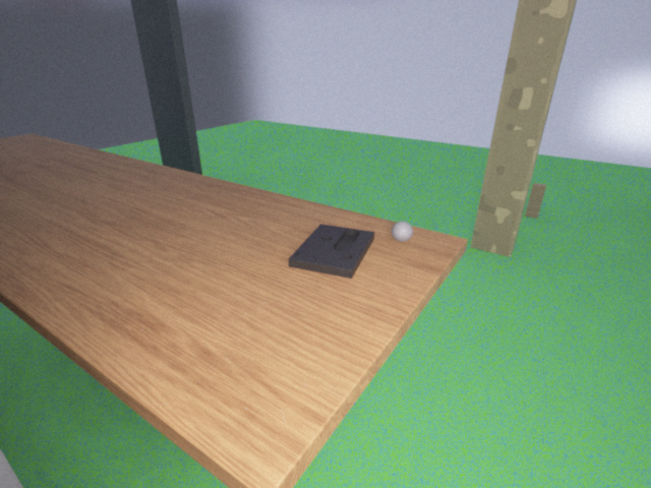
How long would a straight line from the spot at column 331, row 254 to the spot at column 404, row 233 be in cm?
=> 15
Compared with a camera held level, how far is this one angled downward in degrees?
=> 27
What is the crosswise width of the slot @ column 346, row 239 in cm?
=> 3
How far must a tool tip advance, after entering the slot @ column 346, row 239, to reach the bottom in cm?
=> 1
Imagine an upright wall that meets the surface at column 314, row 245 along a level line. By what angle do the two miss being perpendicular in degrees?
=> 0
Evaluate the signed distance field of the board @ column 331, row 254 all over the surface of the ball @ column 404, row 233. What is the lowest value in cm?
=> 3
